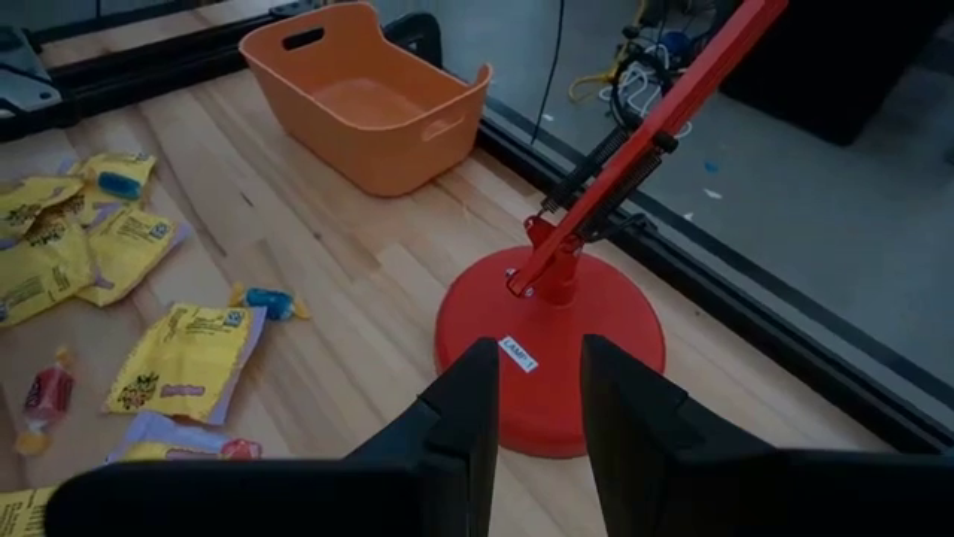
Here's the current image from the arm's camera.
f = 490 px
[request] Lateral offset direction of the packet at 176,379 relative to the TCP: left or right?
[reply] Left.
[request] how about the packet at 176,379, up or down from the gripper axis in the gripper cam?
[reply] Down.
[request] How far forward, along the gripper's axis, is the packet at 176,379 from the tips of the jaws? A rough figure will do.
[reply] 0.15 m.
